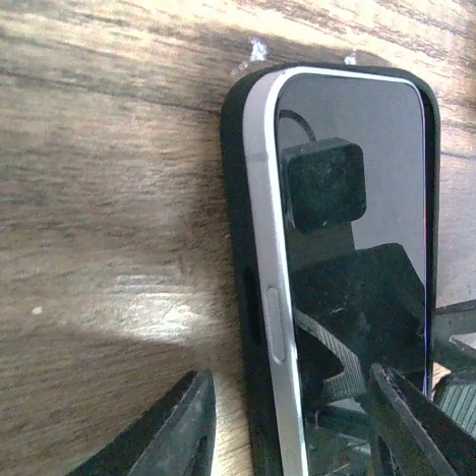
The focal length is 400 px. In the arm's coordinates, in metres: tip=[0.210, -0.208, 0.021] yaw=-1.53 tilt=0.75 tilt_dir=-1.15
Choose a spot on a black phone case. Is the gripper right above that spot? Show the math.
Black phone case: pixel (268, 465)
Spot straight below the gripper: (291, 392)
Gap right in the picture: about -0.002 m
Gap up in the picture: about -0.023 m
Picture right, in the arm's axes = (cos(yaw), sin(yaw)) = (cos(-1.53), sin(-1.53)) = (0.041, -0.999)
Picture up, in the arm's axes = (-sin(yaw), cos(yaw)) = (0.999, 0.041)
Move = gap right * picture right + gap up * picture up = -0.002 * (0.041, -0.999) + (-0.023) * (0.999, 0.041) = (-0.023, 0.001) m
Goal = tip + move = (0.210, -0.208) + (-0.023, 0.001) = (0.187, -0.207) m
Distance to move = sqrt((-0.023)^2 + 0.001^2) = 0.023 m
Lined up (within 0.02 m)? 0.023 >= 0.02, so no
